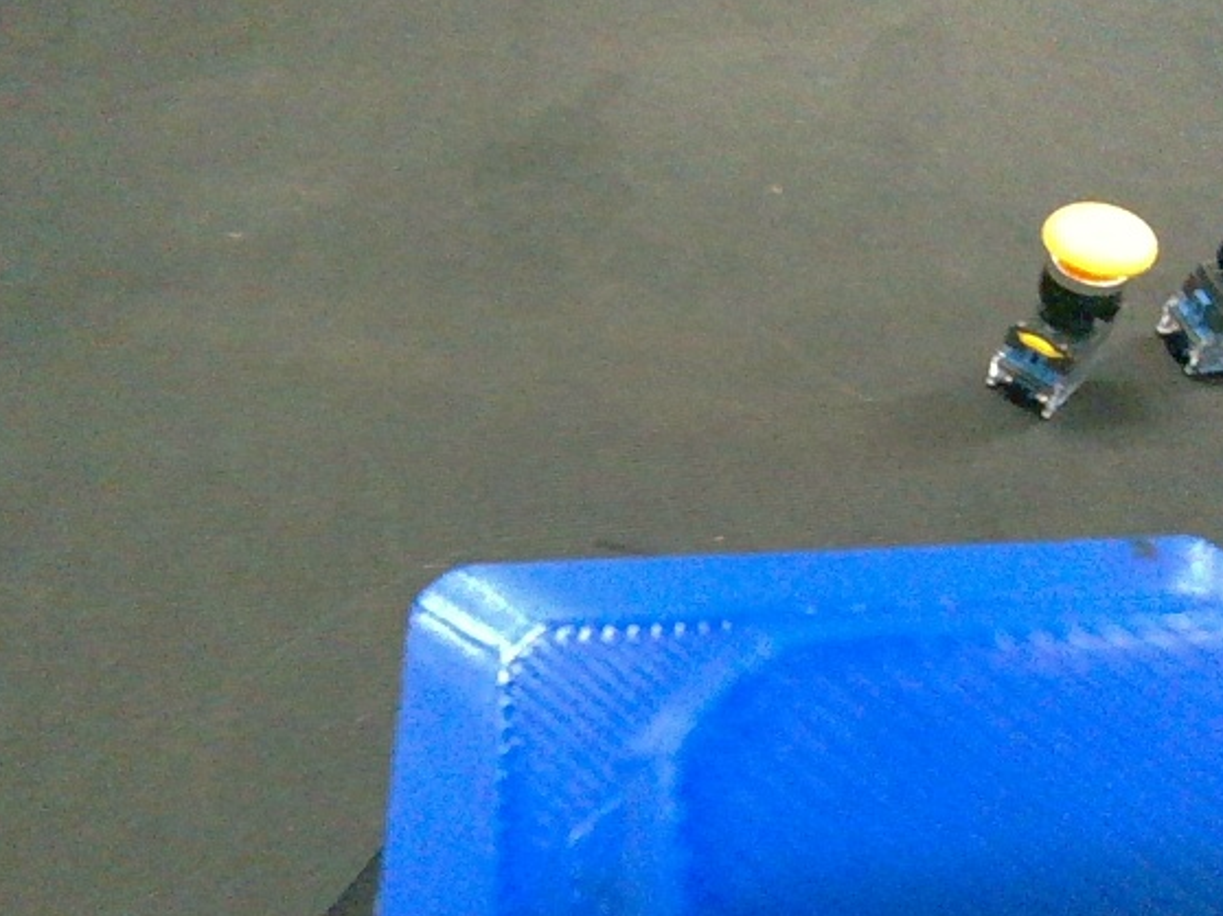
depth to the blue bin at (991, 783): 6.2 cm.
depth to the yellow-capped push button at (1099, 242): 31.8 cm.
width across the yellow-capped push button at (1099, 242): 3.9 cm.
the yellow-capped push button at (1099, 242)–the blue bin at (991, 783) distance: 31.0 cm.
